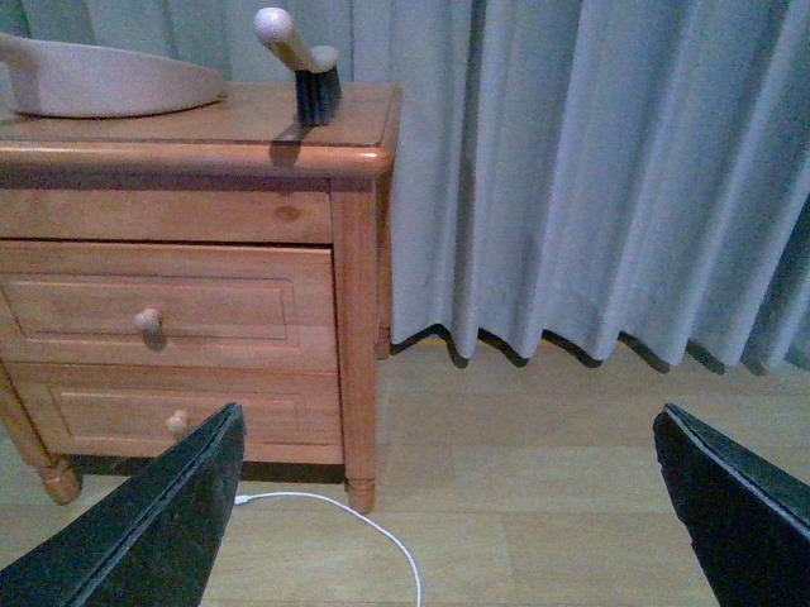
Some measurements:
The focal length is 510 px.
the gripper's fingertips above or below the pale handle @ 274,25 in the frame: below
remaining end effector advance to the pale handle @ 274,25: 31.9 centimeters
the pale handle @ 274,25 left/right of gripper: left
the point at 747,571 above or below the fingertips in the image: below
